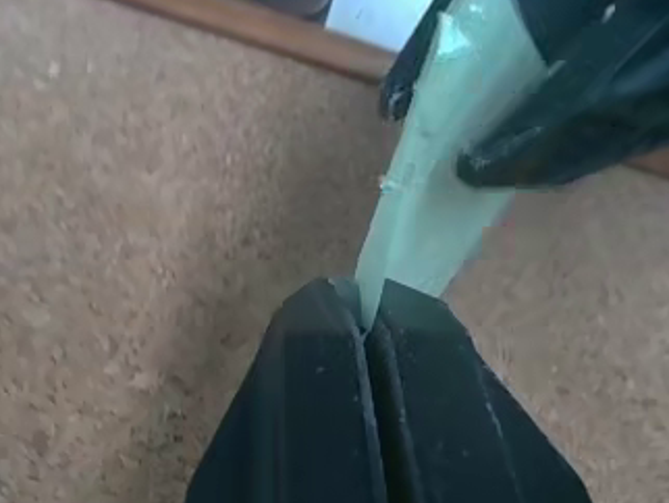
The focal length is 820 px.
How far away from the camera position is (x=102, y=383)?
0.143m

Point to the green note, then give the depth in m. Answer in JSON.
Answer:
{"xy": [443, 134], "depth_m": 0.109}

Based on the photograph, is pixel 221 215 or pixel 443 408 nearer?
pixel 443 408

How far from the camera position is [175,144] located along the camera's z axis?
190 millimetres

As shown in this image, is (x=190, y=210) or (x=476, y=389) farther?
(x=190, y=210)

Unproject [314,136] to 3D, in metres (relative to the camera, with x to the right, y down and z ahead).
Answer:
(-0.005, -0.030, 0.208)

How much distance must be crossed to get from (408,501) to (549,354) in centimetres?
12.6

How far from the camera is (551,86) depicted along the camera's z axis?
10.9cm

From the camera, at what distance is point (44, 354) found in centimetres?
14.3

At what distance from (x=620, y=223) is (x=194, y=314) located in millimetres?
122

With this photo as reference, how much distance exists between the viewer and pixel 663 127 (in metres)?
0.115

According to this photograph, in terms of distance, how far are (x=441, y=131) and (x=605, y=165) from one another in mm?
26

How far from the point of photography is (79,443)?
13.4cm

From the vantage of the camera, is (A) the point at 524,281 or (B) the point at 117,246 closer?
(B) the point at 117,246

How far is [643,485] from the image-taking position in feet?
0.540

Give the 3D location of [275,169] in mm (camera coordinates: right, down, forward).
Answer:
(-14, -20, 195)

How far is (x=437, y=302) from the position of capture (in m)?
0.092

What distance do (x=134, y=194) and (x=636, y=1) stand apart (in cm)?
10.7
